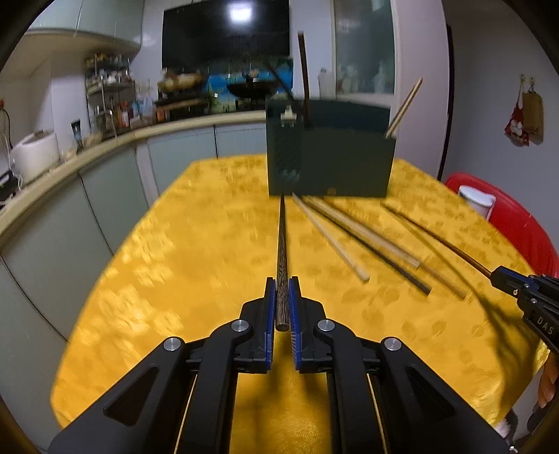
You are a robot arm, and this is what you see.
<question>Report the depth value at pixel (x=314, y=282). Report lengths in m. Format: JSON</question>
<answer>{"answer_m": 0.200}</answer>
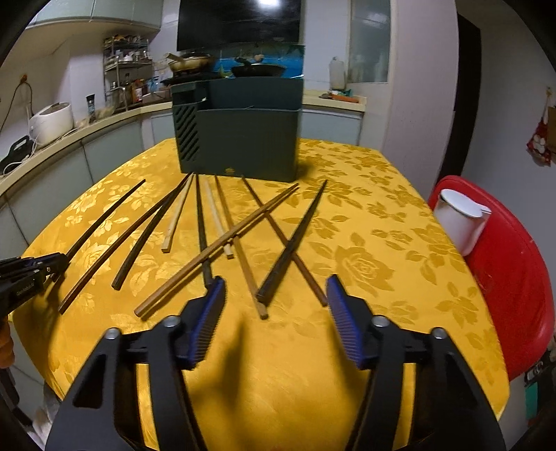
<question>Report the depth value at pixel (x=191, y=115). Report lengths in m. Format: JSON</question>
<answer>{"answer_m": 0.285}</answer>
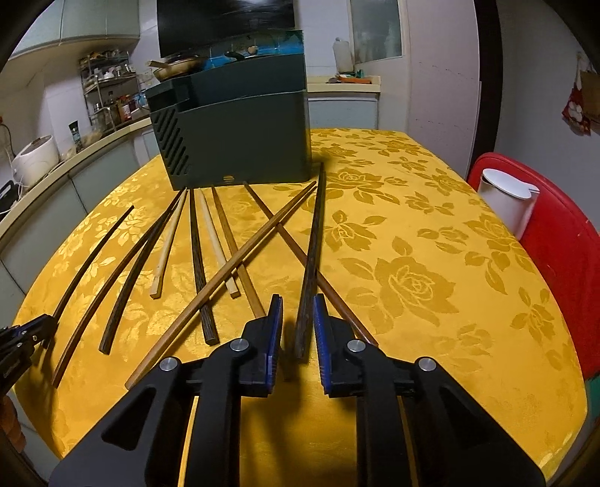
<question>Report the depth value at pixel (x=350, y=101). Report lengths in m. Format: JSON</question>
<answer>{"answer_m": 0.805}</answer>
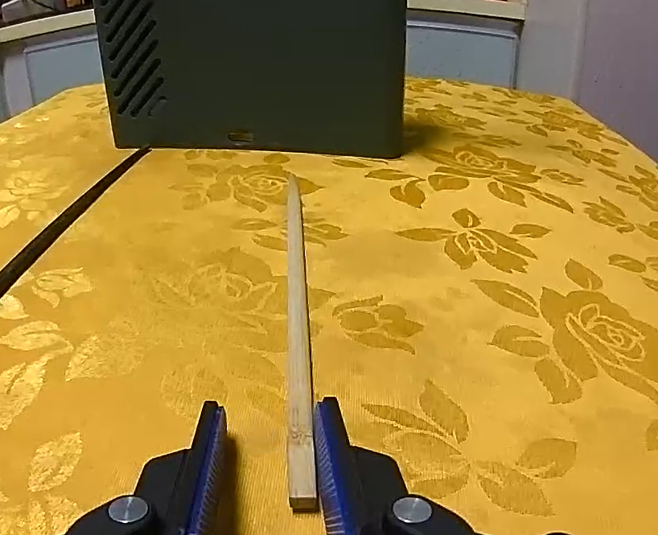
<question>Report the depth value at pixel (x=551, y=417). Report lengths in m. Format: JSON</question>
<answer>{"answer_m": 0.134}</answer>
